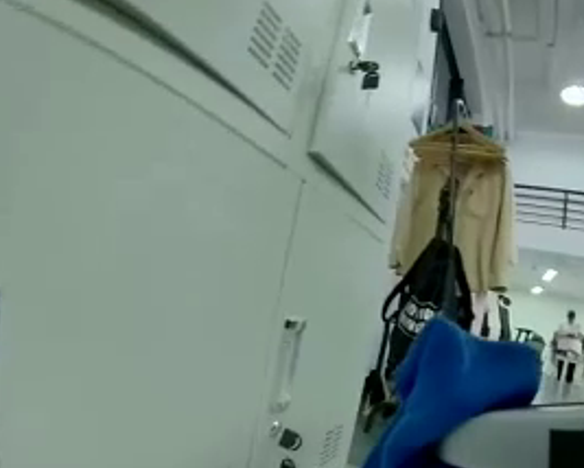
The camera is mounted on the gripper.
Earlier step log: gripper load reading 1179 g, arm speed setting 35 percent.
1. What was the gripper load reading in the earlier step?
The gripper load reading was 1179 g.
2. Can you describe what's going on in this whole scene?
The view is tilted, with pale metal lockers filling the left side. On the right, a tan garment and a black bag hang beside the lockers, with a bright blue item in front of them. Further back is a bright indoor space with ceiling lights, a railing and a person in the distance.
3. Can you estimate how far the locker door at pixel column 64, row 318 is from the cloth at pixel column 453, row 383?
214 millimetres
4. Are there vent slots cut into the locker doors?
Yes, there are.
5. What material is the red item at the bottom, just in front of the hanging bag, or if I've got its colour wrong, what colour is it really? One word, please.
Blue
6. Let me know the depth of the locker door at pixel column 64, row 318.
177 millimetres
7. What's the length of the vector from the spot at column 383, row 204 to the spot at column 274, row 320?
319 millimetres
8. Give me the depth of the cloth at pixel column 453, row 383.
114 millimetres
